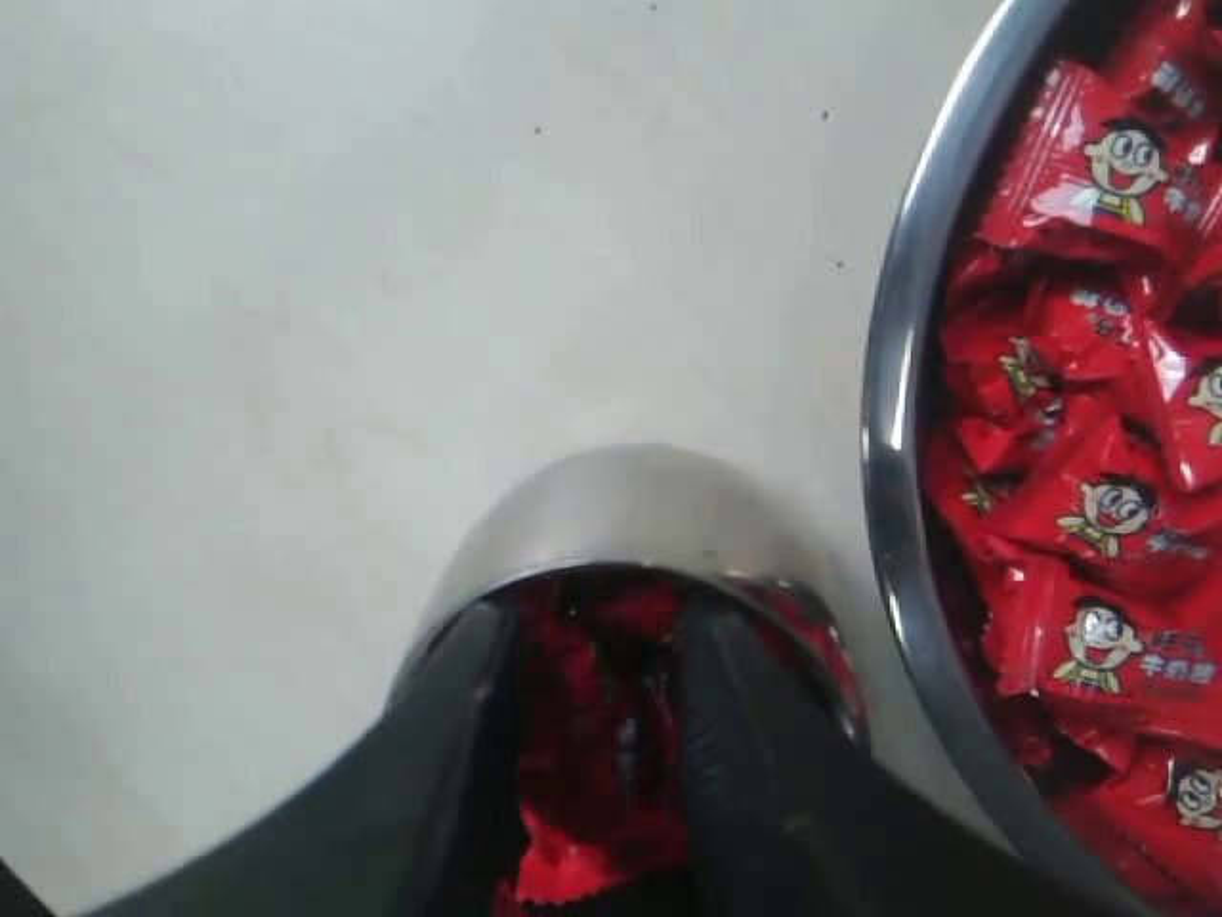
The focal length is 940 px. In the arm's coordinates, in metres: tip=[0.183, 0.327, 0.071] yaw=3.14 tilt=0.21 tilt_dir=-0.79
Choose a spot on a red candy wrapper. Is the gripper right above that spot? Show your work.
Red candy wrapper: pixel (1096, 182)
Spot straight below the gripper: (656, 497)
Offset right in the image ~ 0.070 m
Offset up in the image ~ 0.064 m
Image right, in the arm's axes = (cos(yaw), sin(yaw)) = (cos(3.14), sin(3.14)) = (-1.000, 0.002)
Image up, in the arm's axes = (-sin(yaw), cos(yaw)) = (-0.002, -1.000)
Move = offset right * image right + offset up * image up = 0.070 * (-1.000, 0.002) + 0.064 * (-0.002, -1.000) = (-0.070, -0.064) m
Target = tip + move = (0.183, 0.327) + (-0.070, -0.064) = (0.113, 0.263) m
Distance to move = sqrt((-0.070)**2 + (-0.064)**2) = 0.095 m
Lined up (within 0.02 m)? 0.095 >= 0.02, so no
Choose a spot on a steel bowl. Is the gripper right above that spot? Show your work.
Steel bowl: pixel (1028, 29)
Spot straight below the gripper: (656, 497)
Offset right in the image ~ 0.056 m
Offset up in the image ~ 0.086 m
Image right, in the arm's axes = (cos(yaw), sin(yaw)) = (cos(3.14), sin(3.14)) = (-1.000, 0.002)
Image up, in the arm's axes = (-sin(yaw), cos(yaw)) = (-0.002, -1.000)
Move = offset right * image right + offset up * image up = 0.056 * (-1.000, 0.002) + 0.086 * (-0.002, -1.000) = (-0.056, -0.086) m
Target = tip + move = (0.183, 0.327) + (-0.056, -0.086) = (0.127, 0.241) m
Distance to move = sqrt((-0.056)**2 + (-0.086)**2) = 0.103 m
Lined up (within 0.02 m)? 0.103 >= 0.02, so no
